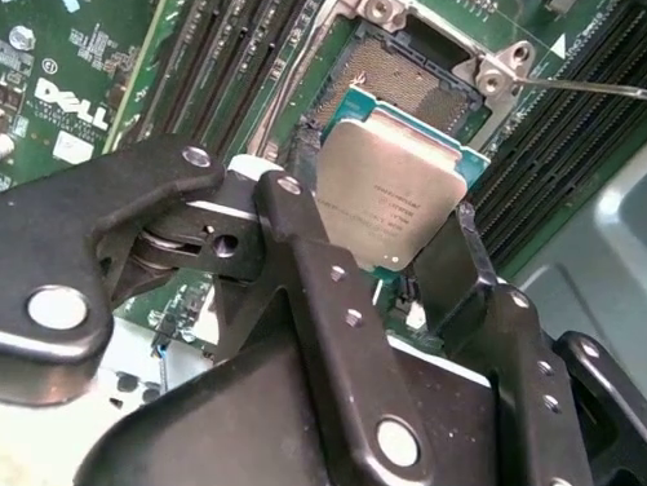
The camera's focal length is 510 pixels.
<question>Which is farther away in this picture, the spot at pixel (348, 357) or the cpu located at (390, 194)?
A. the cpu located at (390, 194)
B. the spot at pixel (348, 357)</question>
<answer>A.</answer>
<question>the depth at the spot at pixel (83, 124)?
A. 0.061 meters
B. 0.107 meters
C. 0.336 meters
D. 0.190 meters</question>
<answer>D.</answer>
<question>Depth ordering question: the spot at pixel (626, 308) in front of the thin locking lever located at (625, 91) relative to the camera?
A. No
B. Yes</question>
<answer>A.</answer>
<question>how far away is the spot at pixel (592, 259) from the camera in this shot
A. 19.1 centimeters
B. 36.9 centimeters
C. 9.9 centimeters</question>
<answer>A.</answer>
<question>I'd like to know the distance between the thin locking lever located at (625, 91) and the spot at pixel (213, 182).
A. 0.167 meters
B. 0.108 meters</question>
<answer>B.</answer>
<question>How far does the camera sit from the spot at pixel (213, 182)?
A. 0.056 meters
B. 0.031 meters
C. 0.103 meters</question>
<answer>C.</answer>
